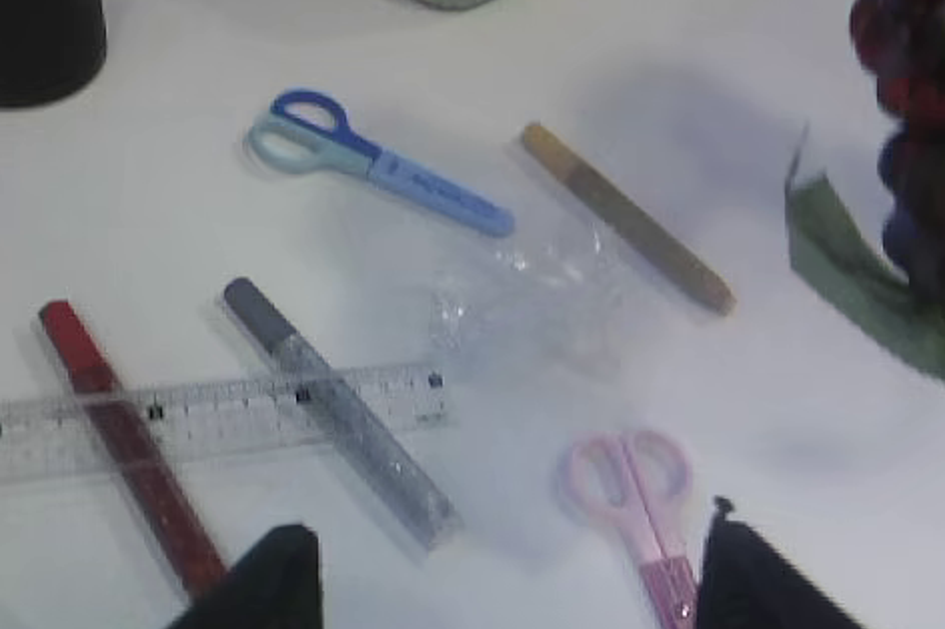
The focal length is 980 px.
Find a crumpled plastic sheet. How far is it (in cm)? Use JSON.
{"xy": [533, 297], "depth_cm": 42.2}
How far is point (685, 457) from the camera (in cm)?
39.4
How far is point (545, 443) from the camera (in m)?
0.382
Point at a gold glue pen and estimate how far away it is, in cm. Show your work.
Position in the image: (625, 215)
Edge pixels: (522, 129), (731, 311)
Apparent size = √((731 - 522)² + (311 - 129)²) = 277 px
Physical size ≈ 13.1 cm
Depth = focal length · physical size / apparent size = 980 · 13.1 / 277 = 46.3 cm
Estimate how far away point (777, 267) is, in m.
0.469
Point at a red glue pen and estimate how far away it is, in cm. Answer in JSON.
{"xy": [123, 447], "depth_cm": 33.1}
